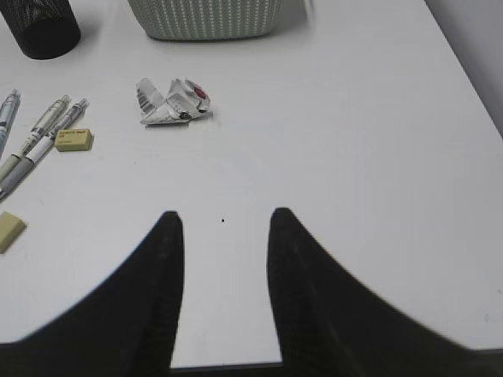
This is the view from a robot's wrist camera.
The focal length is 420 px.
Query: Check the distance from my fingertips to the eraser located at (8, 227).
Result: It measures 0.308m.
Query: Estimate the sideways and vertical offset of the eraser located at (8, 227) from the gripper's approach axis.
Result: Go 0.184m left and 0.132m down.
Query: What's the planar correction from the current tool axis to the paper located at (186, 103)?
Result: Go 0.036m left and 0.057m down.
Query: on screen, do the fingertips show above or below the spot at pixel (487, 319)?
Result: The fingertips appear above the spot at pixel (487, 319) in the shot.
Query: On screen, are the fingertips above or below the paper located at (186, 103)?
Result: The fingertips appear below the paper located at (186, 103) in the photo.
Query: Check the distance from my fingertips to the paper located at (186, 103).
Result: It measures 0.329m.
